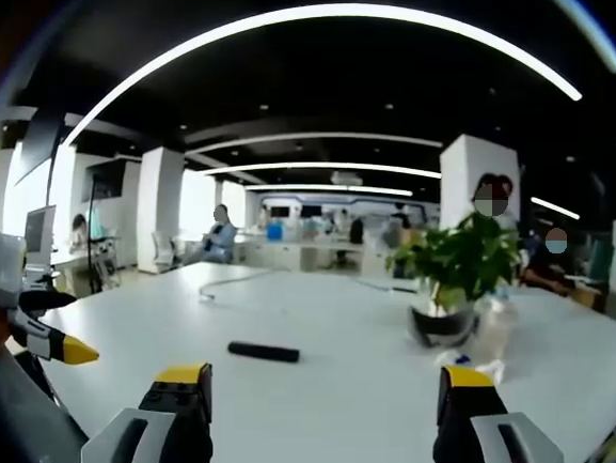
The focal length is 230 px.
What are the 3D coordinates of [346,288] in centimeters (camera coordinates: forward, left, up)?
(91.7, -16.1, -23.7)

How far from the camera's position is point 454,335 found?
1.267 feet

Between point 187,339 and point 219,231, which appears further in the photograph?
point 219,231

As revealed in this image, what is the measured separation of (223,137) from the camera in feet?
11.30

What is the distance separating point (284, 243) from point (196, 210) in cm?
257.4

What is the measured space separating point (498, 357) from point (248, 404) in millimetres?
468

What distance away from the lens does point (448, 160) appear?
275.3 cm

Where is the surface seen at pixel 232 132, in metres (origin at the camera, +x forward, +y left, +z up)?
(3.267, 1.230, 1.628)

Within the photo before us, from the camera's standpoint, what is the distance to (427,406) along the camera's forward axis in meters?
0.23

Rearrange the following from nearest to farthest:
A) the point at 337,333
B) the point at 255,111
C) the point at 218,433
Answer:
the point at 218,433 → the point at 337,333 → the point at 255,111

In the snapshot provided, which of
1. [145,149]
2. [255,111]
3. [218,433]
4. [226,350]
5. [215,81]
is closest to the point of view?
[218,433]

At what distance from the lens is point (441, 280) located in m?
0.47

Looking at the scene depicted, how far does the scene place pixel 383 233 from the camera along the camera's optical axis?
124.43 inches

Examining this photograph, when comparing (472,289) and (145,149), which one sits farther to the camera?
(145,149)

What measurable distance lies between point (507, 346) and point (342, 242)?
2.99 m

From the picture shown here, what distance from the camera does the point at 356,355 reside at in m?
0.40

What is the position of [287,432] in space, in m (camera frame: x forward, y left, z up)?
(0.203, 0.032, -0.253)

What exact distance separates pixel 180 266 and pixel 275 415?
3094 mm

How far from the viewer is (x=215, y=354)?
380 mm

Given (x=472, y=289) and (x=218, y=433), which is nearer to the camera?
(x=218, y=433)

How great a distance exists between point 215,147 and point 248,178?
1.31m

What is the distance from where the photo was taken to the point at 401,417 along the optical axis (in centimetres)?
21.7

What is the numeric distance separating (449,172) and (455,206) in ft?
1.77
